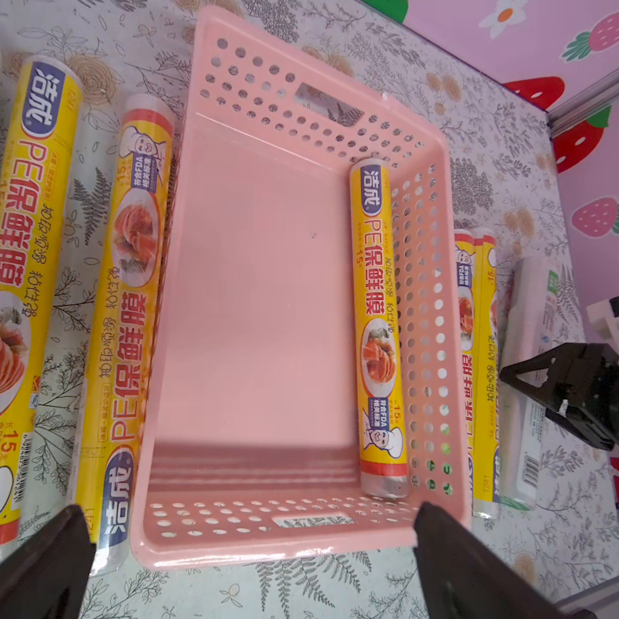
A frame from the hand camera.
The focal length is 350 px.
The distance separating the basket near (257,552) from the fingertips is 0.12 metres.
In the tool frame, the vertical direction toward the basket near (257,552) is down.
